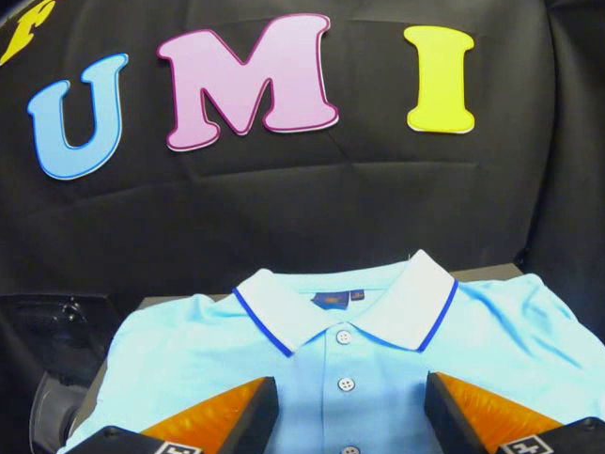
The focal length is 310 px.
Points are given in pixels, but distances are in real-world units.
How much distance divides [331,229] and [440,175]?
0.929 ft

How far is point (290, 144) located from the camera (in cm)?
60.7

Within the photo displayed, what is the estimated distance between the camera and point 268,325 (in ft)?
0.69

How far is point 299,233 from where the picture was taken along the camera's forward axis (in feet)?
2.23

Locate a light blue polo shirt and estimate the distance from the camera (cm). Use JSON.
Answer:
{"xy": [362, 353], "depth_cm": 17.5}

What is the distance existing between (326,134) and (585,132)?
0.63 metres

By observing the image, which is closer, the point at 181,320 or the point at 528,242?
the point at 181,320

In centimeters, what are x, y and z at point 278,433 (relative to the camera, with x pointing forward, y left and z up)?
(12.8, 1.8, -12.3)

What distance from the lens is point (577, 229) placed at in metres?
0.54

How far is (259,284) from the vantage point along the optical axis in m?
0.26

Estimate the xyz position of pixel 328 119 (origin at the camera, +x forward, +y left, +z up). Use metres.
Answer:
(0.588, -0.045, 0.249)

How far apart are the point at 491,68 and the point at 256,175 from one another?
59.9cm

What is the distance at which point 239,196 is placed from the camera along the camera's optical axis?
64.5cm

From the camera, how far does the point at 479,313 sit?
0.19 m

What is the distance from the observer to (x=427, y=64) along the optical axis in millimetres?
528

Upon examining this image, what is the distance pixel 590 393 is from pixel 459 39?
738mm

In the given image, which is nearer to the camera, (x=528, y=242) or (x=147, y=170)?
(x=147, y=170)

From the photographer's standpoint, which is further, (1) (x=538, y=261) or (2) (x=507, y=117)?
(1) (x=538, y=261)
